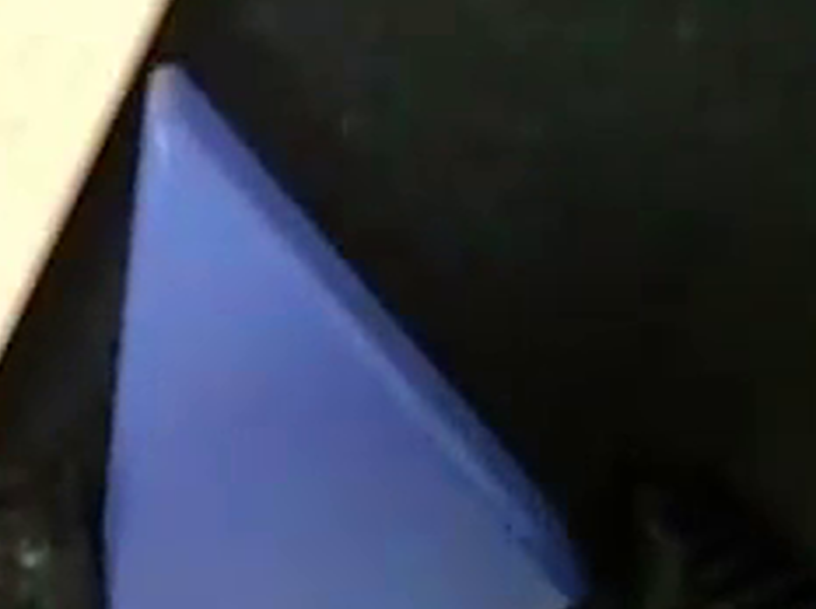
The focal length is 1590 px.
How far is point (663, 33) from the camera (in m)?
0.096
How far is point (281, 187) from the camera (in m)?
0.105
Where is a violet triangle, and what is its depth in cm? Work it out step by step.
Location: (285, 491)
Edge pixels: (109, 469), (555, 512)
Size in pixels = sqrt((555 - 109)^2 + (512 - 469)^2) = 448 px
Physical size: about 3.3 cm
Depth = focal length * physical size / size in pixels = 1590 * 3.3 / 448 = 11.7 cm
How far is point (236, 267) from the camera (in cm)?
10.5
